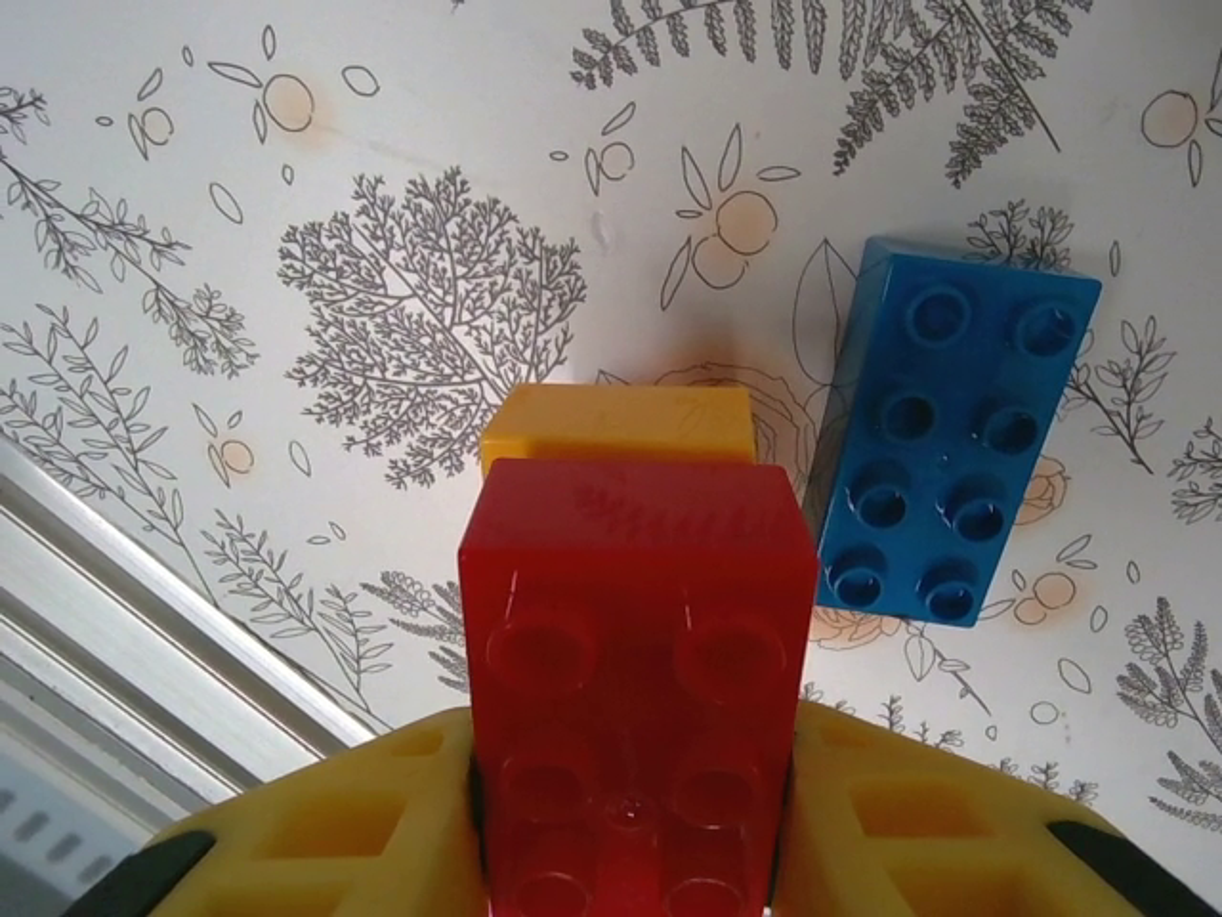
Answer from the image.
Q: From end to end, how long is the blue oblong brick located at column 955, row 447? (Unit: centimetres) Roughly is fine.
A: Approx. 6 centimetres
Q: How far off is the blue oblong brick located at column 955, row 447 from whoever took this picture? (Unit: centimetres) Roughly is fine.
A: Approx. 12 centimetres
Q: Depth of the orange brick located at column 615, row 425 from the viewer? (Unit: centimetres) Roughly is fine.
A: Approx. 10 centimetres
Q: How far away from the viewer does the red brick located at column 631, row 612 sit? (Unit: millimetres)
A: Approx. 70 millimetres
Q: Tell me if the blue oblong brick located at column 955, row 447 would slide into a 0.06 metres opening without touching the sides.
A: Yep
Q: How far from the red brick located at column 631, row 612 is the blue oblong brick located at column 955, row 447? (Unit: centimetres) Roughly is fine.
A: Approx. 7 centimetres
